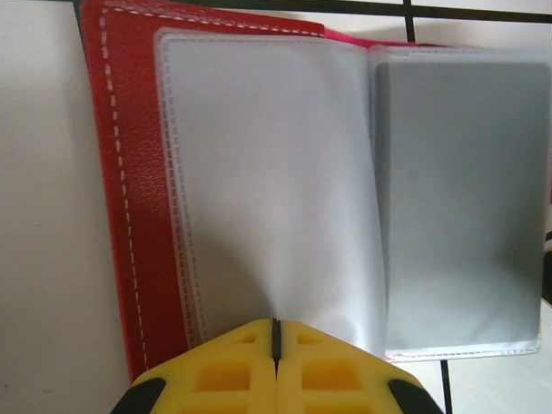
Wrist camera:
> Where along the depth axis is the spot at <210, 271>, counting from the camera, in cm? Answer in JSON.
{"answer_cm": 8.5}
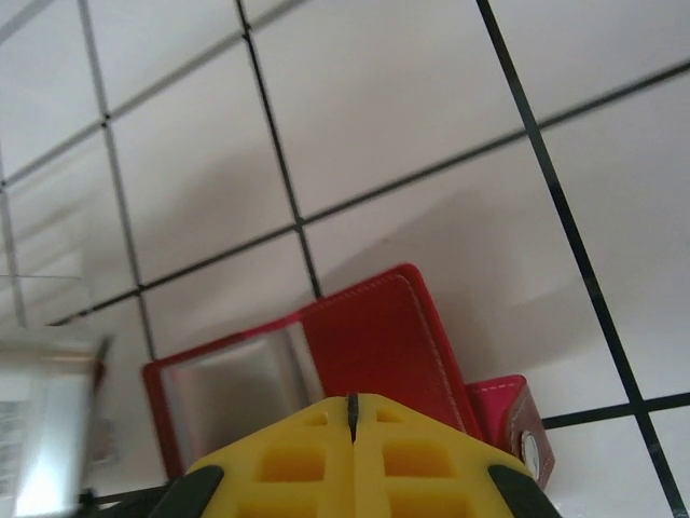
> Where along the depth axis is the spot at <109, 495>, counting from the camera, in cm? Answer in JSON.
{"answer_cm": 22.4}
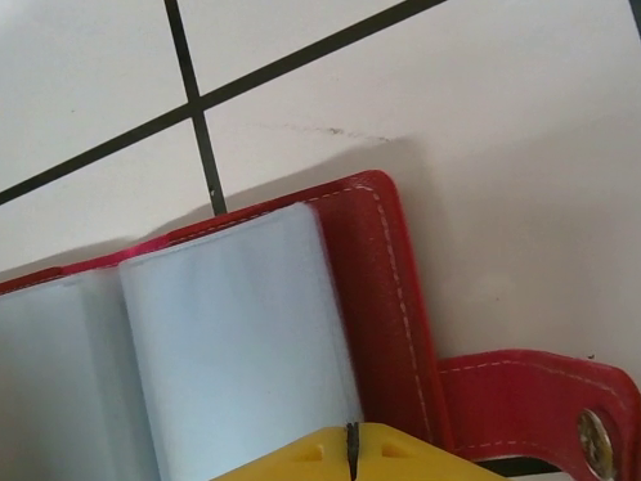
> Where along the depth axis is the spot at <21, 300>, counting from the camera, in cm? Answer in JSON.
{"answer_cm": 14.0}
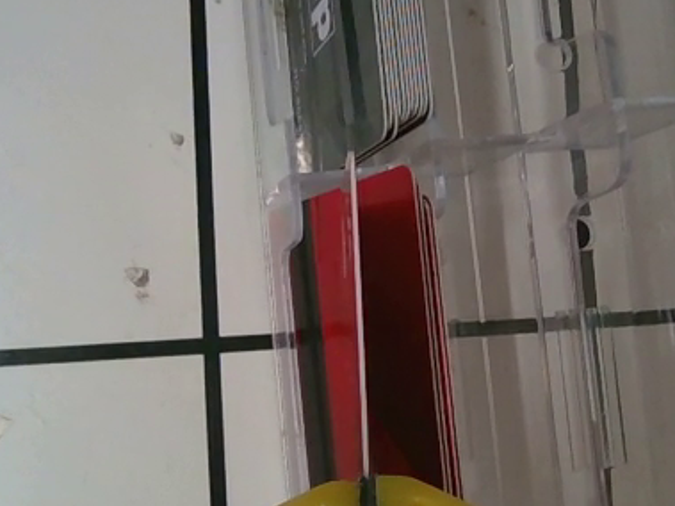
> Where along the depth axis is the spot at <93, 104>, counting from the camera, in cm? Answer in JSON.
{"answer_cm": 17.5}
